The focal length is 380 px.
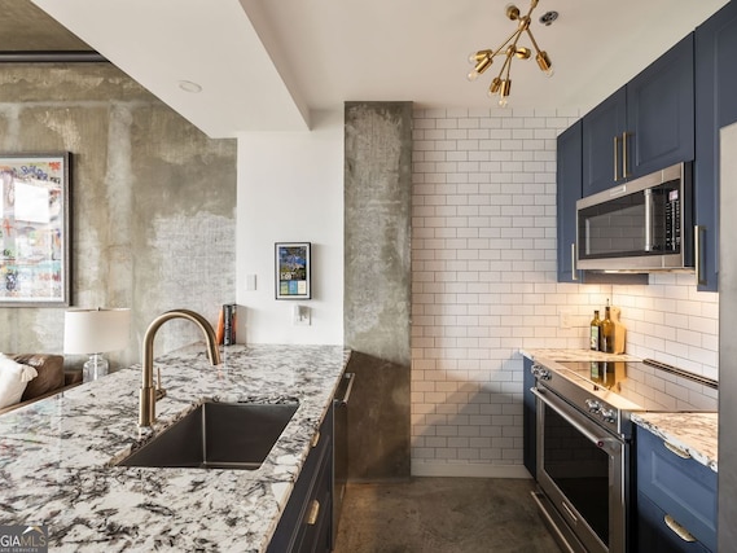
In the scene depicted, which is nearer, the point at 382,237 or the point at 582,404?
the point at 582,404

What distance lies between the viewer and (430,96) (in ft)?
8.19

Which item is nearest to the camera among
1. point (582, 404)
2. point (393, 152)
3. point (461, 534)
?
point (582, 404)

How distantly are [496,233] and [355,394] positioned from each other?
4.87ft

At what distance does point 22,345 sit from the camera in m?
2.91

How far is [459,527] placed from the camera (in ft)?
7.07

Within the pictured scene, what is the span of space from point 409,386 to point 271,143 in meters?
1.94

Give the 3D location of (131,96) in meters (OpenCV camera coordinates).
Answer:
(-1.71, -1.30, 2.82)

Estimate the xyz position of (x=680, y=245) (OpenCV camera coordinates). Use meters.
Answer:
(1.21, -0.12, 1.44)

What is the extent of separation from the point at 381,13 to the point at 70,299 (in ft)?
9.41

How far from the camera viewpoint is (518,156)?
8.71 feet

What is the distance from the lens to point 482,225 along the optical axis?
2674 mm

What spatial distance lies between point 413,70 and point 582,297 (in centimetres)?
186

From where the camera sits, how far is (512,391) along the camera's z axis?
2.66 metres

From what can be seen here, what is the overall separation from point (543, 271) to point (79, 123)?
138 inches

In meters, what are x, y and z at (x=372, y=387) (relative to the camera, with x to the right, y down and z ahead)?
(0.03, 0.75, 2.58)

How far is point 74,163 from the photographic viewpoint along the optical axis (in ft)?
9.42

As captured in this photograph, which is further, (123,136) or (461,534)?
(123,136)

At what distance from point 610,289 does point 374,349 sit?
1.68 metres

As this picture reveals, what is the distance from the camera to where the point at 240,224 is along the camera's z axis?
8.90 ft

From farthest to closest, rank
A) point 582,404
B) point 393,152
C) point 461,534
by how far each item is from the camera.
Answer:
point 393,152 > point 461,534 > point 582,404

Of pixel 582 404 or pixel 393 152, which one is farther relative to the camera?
pixel 393 152

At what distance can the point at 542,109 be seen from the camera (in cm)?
264
